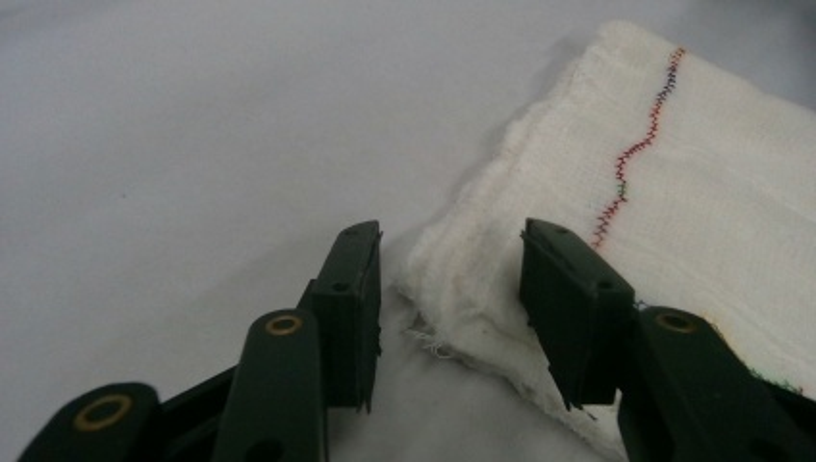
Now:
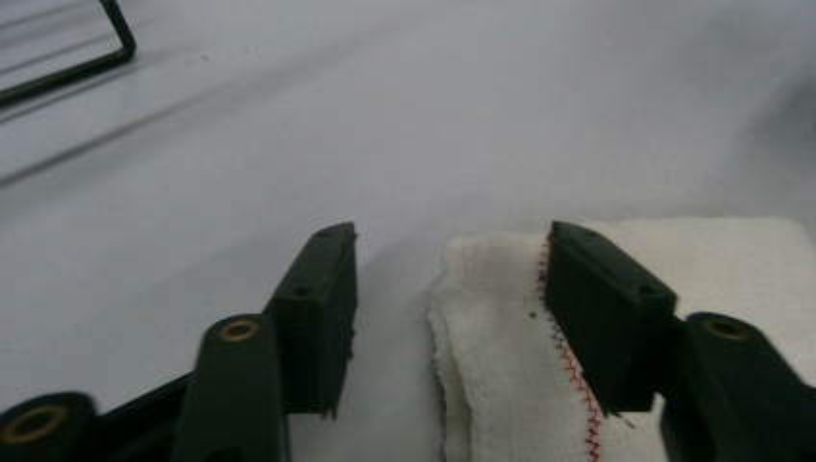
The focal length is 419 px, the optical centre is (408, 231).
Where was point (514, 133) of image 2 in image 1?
[380, 44]
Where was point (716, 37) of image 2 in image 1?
out of view
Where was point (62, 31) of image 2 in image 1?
out of view
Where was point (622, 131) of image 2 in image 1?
[500, 42]
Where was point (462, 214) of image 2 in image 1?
[315, 121]
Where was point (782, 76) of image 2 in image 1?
out of view
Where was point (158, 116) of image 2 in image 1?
out of view
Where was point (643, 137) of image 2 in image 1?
[522, 47]
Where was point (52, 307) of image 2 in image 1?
out of view
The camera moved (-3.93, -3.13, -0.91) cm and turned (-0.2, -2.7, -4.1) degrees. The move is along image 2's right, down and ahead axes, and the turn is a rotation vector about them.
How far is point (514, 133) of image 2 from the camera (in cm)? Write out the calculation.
Match in image 1: (380, 44)
Lens distortion: small
With the camera's turn undone = (380, 44) rotated by (0.2, 2.7, 4.1) degrees = (413, 42)
Disparity in x = 413 − 514 = -101 px
Pixels from centre = 413 − 408 = 5 px
Depth = (focal length × move right − pixels from centre × move ahead) ÷ disparity = (419 × (-3.93) − 5 × (-0.91)) ÷ (-101) = (-1646.67 − (-4.55)) ÷ (-101) = -1642.12 ÷ (-101) = 16.3 cm
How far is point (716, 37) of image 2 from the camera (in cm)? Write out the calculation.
Match in image 1: out of view, so can't triangulate
Depth by eye ≈ 21.2 cm
